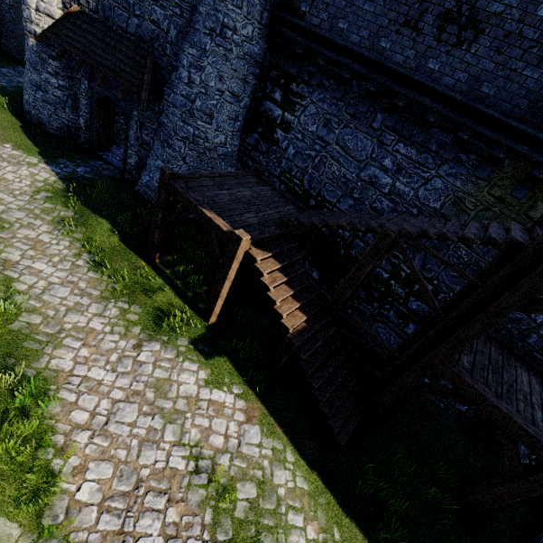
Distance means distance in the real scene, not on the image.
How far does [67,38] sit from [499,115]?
1525 centimetres

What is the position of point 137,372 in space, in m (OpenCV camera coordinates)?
(-3.15, 2.39, 6.70)

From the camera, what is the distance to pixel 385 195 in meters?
9.69

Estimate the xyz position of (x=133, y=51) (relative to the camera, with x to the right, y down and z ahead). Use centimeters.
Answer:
(-515, -814, 1083)

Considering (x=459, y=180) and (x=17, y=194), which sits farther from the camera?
(x=17, y=194)

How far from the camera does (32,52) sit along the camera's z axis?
1283 centimetres

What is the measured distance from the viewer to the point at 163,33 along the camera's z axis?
10.3 m

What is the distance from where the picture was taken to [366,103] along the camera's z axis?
918 centimetres

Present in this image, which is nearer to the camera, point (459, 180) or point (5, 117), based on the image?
point (459, 180)

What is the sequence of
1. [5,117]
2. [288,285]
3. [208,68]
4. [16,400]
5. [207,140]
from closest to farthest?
[16,400]
[288,285]
[208,68]
[207,140]
[5,117]

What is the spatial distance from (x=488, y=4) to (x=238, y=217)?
7555mm

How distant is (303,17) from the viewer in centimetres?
926

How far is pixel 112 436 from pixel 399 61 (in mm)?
11450

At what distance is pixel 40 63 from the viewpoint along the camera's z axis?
12.9 metres

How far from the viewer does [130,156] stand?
13.1 m

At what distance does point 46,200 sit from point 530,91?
1457 cm

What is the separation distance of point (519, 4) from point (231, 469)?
11.8 meters

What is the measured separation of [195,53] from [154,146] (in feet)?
13.0

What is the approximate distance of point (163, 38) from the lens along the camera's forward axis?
10.4 m

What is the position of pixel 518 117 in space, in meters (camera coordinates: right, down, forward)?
(5.84, -3.64, 6.98)

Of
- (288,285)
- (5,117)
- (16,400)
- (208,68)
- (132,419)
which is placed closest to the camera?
(16,400)

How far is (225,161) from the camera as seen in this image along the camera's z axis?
1179 cm
